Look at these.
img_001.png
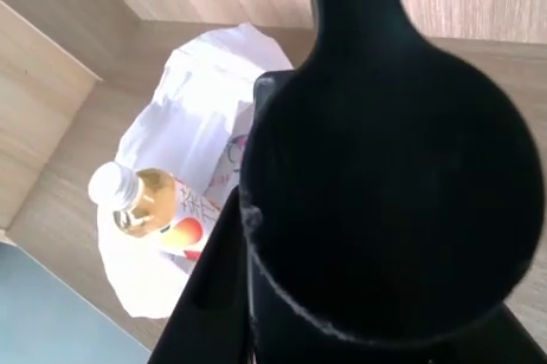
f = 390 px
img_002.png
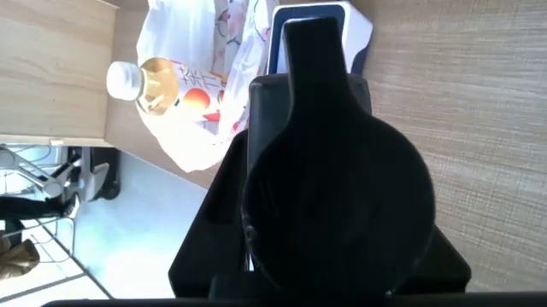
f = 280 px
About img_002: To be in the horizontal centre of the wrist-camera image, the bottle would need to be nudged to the right.
